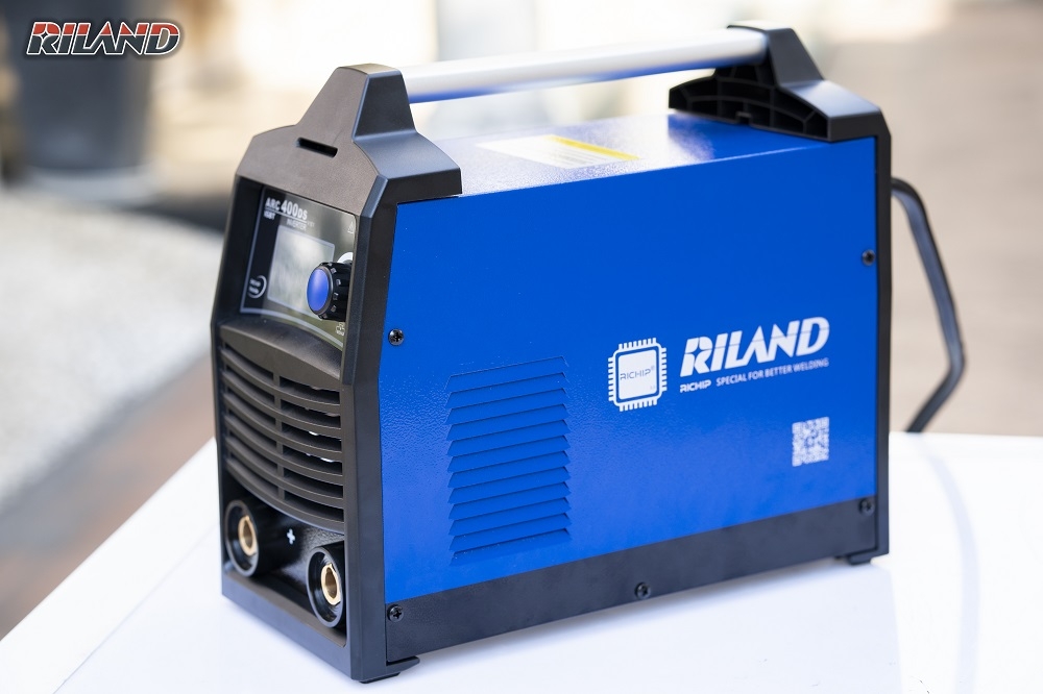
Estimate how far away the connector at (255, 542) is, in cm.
113.7
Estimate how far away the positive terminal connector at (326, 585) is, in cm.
106.4
